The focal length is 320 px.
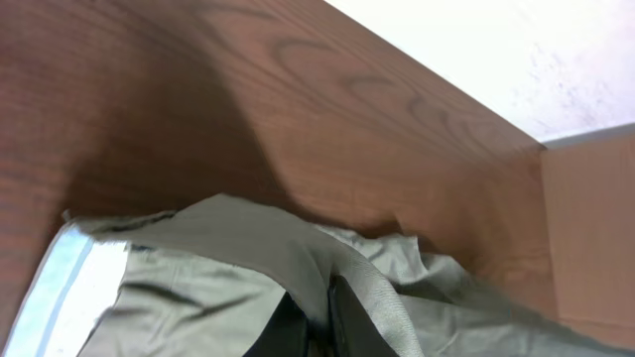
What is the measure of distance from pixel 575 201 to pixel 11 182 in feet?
3.25

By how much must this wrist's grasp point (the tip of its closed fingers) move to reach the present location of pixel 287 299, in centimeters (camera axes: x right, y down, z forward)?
(-0.7, -0.5, -1.9)

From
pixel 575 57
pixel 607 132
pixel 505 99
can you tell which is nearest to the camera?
pixel 575 57

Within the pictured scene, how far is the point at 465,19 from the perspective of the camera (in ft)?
1.43

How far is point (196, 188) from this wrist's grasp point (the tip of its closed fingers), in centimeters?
21.5

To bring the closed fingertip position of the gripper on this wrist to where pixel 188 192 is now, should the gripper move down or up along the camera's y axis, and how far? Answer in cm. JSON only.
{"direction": "up", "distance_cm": 2.2}

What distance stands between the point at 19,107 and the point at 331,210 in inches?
11.01

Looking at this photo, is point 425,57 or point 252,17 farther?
point 425,57

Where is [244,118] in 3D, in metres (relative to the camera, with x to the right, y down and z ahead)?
(-0.075, -0.060, 0.319)

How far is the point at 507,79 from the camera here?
0.57m

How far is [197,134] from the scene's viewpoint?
0.29m

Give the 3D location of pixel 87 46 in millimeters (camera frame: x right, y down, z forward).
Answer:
(-178, -102, 245)

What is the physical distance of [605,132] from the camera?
75.6cm

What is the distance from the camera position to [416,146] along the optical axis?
19.43 inches

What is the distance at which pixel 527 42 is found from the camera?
0.47 metres

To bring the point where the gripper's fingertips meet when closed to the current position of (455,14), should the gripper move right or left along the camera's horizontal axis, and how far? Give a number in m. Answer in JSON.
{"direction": "right", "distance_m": 0.183}

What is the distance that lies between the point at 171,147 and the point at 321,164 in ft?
0.53

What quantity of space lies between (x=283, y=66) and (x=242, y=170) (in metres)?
0.13

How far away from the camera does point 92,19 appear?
249 millimetres

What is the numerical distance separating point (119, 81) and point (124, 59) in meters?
0.02

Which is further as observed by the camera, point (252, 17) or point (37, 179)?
point (252, 17)

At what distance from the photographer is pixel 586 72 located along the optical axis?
21.35 inches

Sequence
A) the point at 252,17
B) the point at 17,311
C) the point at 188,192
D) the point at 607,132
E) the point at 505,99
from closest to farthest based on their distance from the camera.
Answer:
the point at 17,311 < the point at 188,192 < the point at 252,17 < the point at 505,99 < the point at 607,132

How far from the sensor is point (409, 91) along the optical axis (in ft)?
1.66

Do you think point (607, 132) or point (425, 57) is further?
point (607, 132)

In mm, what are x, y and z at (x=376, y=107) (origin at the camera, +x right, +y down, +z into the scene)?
(78, -99, 448)

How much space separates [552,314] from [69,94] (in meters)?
0.94
